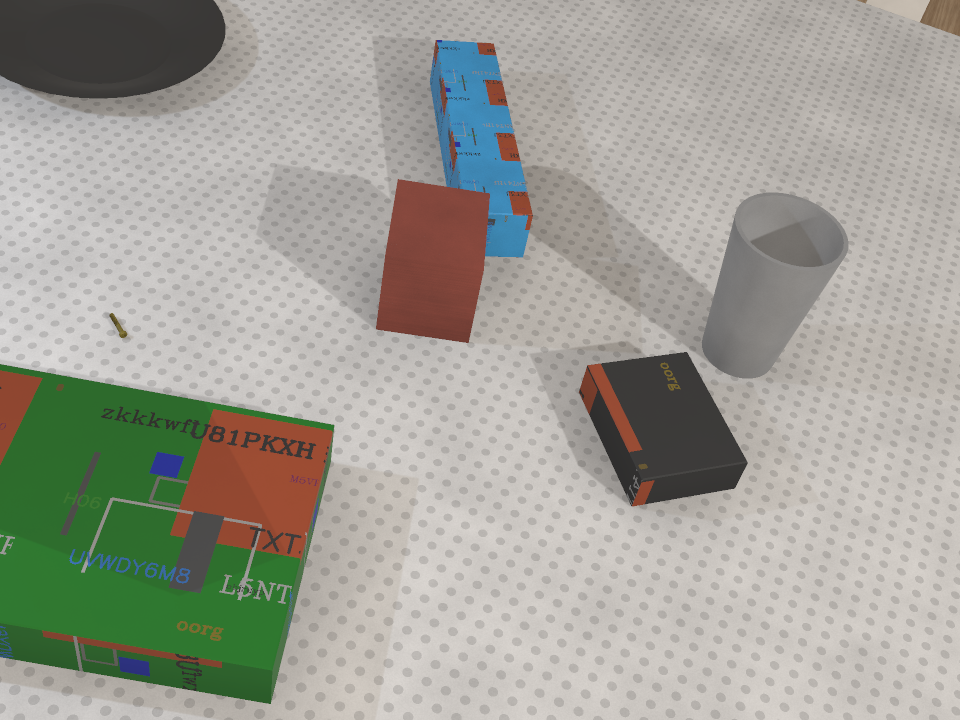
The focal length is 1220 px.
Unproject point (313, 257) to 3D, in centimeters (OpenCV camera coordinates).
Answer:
(-11.2, -6.9, 81.5)

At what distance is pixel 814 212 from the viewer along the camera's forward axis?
0.76m

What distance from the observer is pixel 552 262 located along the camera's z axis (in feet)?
2.78

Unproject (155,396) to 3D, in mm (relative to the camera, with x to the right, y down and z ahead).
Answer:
(-179, 20, 670)

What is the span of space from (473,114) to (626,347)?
0.21 metres

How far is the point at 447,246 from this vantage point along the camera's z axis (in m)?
0.74

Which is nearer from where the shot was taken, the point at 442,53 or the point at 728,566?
the point at 728,566

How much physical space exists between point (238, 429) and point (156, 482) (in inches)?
2.15

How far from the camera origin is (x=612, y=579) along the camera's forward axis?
2.219 feet

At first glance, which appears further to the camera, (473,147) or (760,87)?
(760,87)

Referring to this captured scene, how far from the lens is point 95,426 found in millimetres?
650

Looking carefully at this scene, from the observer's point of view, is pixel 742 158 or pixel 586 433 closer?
pixel 586 433

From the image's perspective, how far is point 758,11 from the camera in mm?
1126

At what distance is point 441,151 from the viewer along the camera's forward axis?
0.91 meters

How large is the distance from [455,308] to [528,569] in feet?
0.58

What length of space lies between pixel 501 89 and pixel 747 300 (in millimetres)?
276

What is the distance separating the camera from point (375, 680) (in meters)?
0.61
